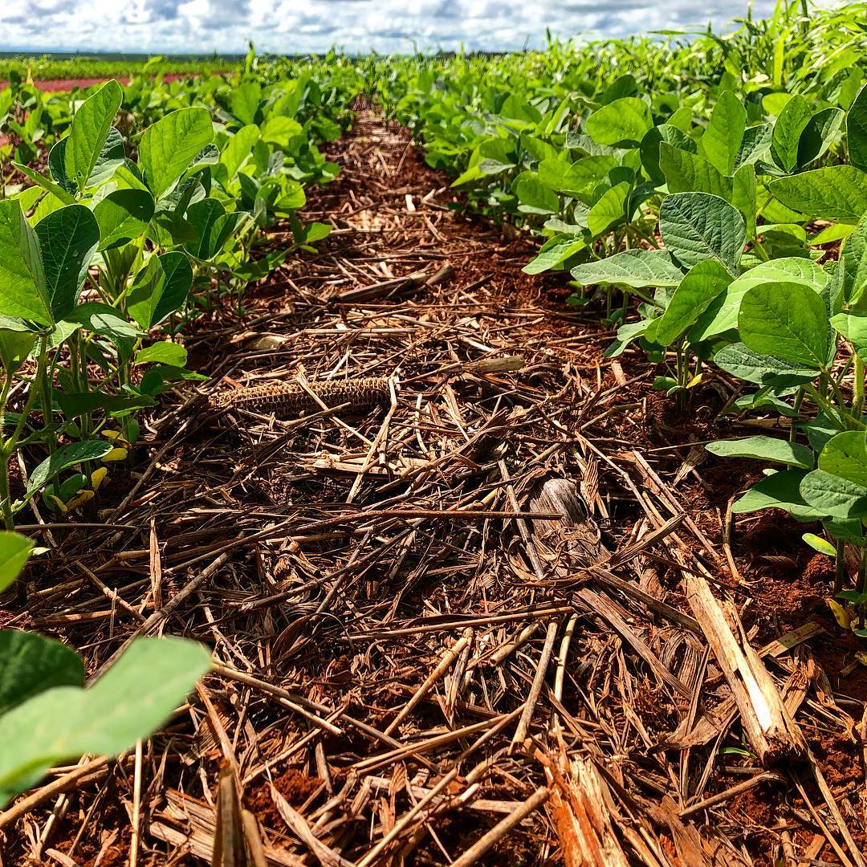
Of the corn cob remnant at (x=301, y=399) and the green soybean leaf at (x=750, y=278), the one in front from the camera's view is the green soybean leaf.
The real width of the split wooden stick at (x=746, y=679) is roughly 2.4 centimeters.
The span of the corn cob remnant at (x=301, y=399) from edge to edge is 2.5 centimeters.
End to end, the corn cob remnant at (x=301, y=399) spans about 15.6 centimeters.
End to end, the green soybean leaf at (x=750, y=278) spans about 8.9 centimeters.
